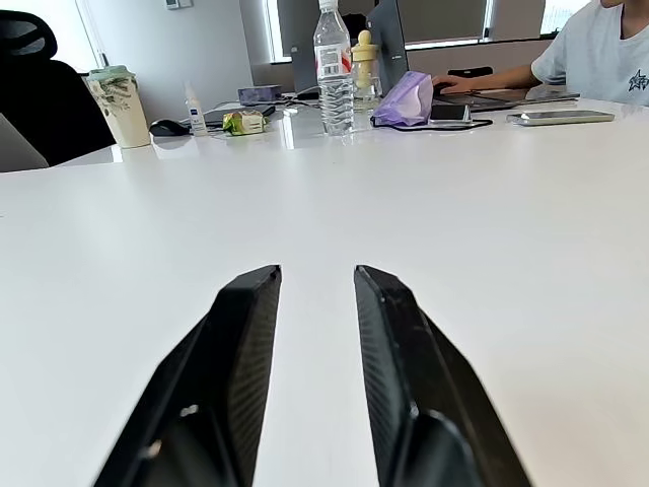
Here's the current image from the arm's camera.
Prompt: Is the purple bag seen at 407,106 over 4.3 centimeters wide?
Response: yes

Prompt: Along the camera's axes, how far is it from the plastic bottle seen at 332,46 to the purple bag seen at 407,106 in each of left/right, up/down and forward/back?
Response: 15.8 centimeters to the right, 6.7 centimeters down, 8.4 centimeters forward

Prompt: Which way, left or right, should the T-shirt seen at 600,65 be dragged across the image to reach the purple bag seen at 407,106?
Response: left

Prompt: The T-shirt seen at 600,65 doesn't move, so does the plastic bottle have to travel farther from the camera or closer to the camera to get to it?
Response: farther

